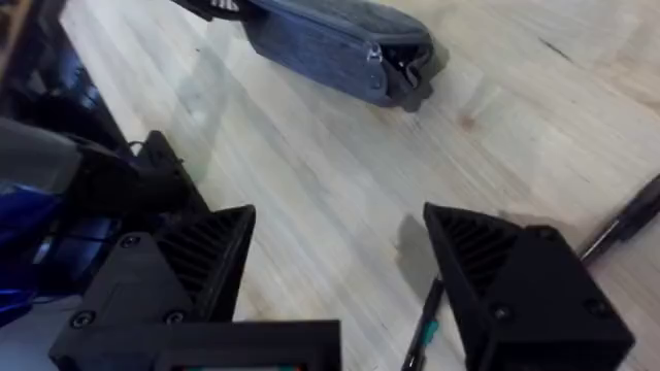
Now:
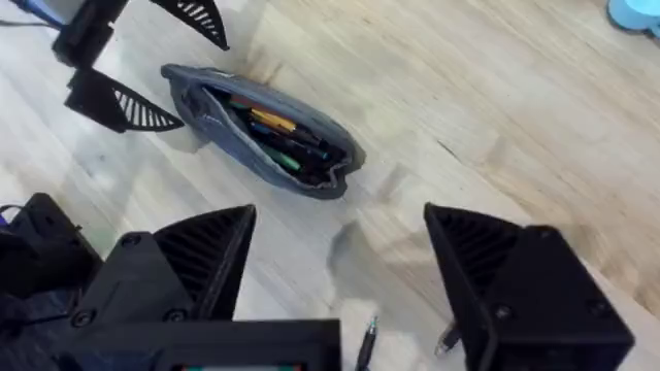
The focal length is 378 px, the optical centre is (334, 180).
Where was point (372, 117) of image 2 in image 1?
[455, 21]
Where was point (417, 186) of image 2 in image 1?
[509, 102]
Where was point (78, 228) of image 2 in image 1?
[181, 161]
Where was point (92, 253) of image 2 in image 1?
[188, 183]
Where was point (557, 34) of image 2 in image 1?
out of view
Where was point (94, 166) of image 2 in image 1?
[192, 104]
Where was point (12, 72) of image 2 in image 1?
[137, 27]
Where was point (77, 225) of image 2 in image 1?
[180, 158]
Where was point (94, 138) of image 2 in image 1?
[192, 79]
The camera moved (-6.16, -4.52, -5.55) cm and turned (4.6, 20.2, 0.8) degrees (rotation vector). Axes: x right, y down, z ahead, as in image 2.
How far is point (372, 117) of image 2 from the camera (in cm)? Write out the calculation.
In image 1: (455, 21)
Lens distortion: small
With the camera's turn undone = (455, 21) rotated by (-4.6, -20.2, -0.8) degrees = (315, 61)
Parallax in x = 315 - 372 = -57 px
Pixels from centre = 315 - 334 = -19 px
Depth = (focal length · move right - pixels from centre · move ahead) / parallax = (378 · (-6.16) - (-19) · (-5.55)) / (-57) = (-2328.48 - 105.45) / (-57) = -2433.93 / (-57) = 42.7 cm
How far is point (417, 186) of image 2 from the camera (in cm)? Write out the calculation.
In image 1: (509, 102)
Lens distortion: small
With the camera's turn undone = (509, 102) rotated by (-4.6, -20.2, -0.8) degrees = (363, 138)
Parallax in x = 363 - 417 = -54 px
Pixels from centre = 363 - 334 = 29 px
Depth = (focal length · move right - pixels from centre · move ahead) / parallax = (378 · (-6.16) - 29 · (-5.55)) / (-54) = (-2328.48 - (-160.95)) / (-54) = -2167.53 / (-54) = 40.1 cm
